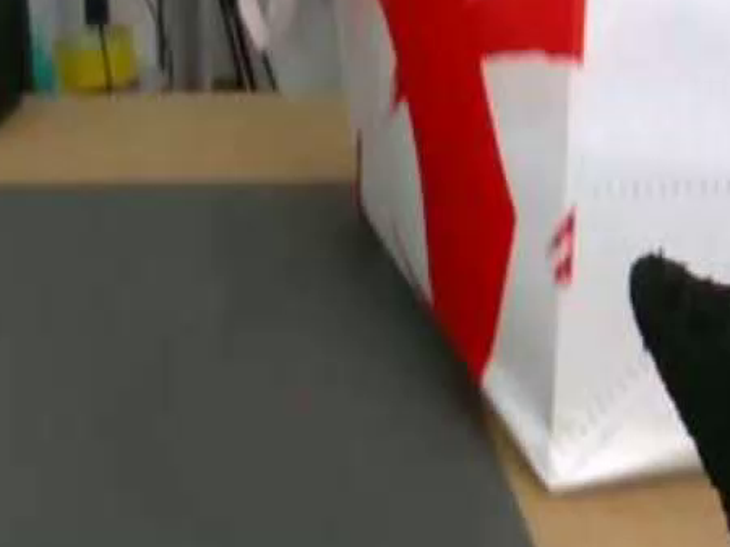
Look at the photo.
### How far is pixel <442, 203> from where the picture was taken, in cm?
around 35.2 centimeters

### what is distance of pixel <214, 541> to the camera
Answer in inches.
around 11.9 inches

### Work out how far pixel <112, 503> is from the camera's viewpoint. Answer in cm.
around 31.5 centimeters

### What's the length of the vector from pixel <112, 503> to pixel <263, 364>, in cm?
around 10.8 centimeters

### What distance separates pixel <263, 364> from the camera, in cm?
around 40.2 centimeters

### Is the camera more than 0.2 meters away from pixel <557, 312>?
yes

